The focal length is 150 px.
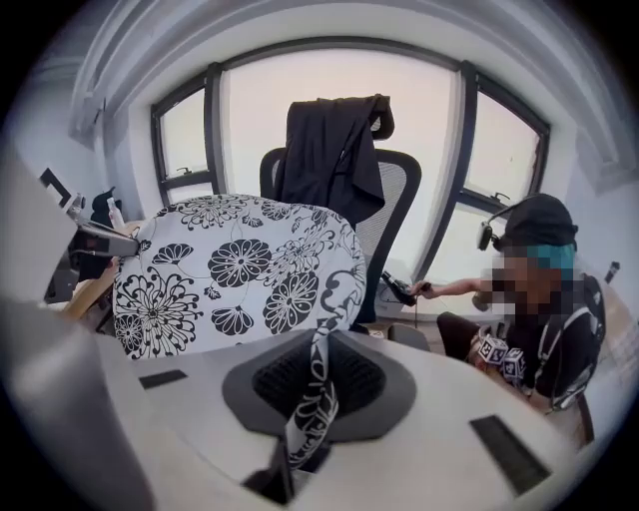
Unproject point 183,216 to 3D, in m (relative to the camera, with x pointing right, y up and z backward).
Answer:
(-0.221, 0.062, -0.188)

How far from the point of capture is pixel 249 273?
0.533 ft

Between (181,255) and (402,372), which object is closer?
(402,372)

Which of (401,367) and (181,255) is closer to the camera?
(401,367)

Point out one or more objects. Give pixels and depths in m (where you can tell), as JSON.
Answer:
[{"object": "fabric strip", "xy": [312, 394]}, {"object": "cushion", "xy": [231, 268], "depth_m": 0.166}]

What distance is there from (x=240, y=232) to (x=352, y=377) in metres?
0.203

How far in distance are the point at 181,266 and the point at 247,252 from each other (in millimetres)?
104

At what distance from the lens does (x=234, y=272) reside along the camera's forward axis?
0.164 m

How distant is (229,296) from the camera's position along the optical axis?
6.04 inches

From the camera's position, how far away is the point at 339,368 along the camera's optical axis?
0.087m

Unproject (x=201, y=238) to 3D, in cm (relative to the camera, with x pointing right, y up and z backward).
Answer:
(-17.6, 2.5, -18.7)

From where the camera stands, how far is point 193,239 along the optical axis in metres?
0.184

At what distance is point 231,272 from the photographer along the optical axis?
164 mm

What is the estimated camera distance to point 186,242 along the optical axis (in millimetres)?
180

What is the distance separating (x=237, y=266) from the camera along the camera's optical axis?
0.167 meters

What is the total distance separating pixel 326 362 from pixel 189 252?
0.735 ft

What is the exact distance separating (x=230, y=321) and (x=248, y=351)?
0.346 feet
